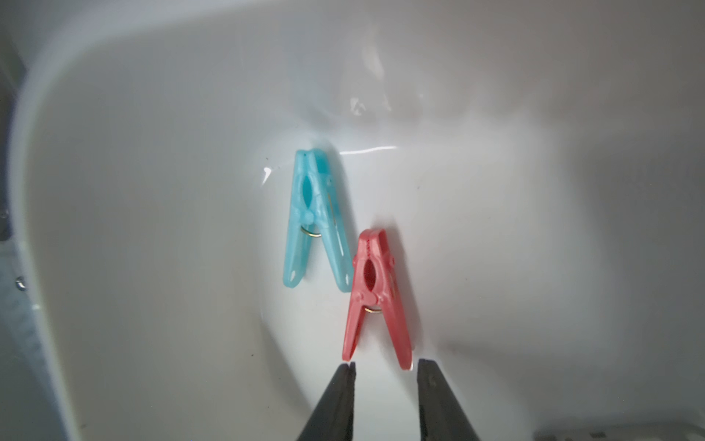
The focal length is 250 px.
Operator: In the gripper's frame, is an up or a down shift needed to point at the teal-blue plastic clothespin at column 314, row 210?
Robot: up
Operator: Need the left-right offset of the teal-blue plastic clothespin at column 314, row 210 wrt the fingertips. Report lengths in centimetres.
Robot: 2.5 cm to the left
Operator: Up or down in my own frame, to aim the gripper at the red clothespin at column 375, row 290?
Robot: up
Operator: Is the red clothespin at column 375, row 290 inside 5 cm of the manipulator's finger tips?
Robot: yep
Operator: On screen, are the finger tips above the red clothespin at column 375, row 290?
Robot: nope
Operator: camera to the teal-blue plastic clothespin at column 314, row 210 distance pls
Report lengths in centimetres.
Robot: 10.0 cm
